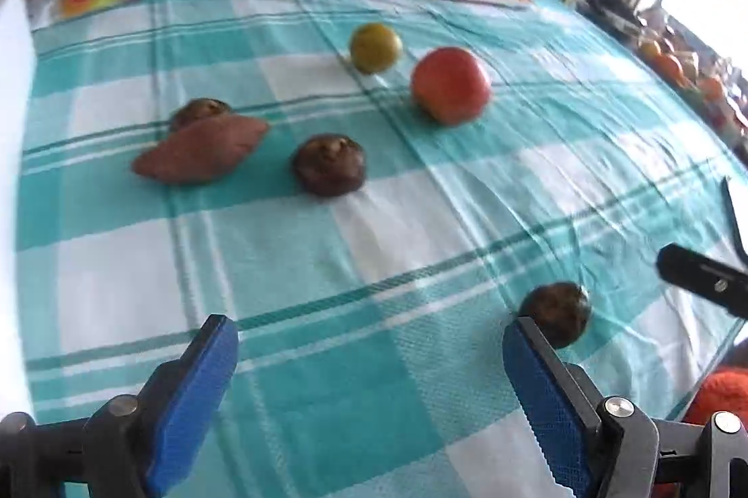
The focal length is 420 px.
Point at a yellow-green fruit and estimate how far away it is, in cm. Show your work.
Position in the image: (374, 47)
Endpoints: (348, 49), (402, 49)
Apparent size = 402 - 348 = 54 px
Physical size ≈ 4.8 cm
Distance from the camera = focal length × physical size / apparent size = 420 × 4.8 / 54 = 37.3 cm
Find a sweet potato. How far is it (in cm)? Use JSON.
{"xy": [201, 160], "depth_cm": 22.6}
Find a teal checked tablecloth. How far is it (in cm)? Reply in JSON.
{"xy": [305, 276], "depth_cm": 22.5}
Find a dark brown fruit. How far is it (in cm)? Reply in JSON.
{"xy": [556, 312], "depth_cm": 21.3}
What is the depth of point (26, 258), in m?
0.187
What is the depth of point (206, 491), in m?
0.141
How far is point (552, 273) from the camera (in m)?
0.257
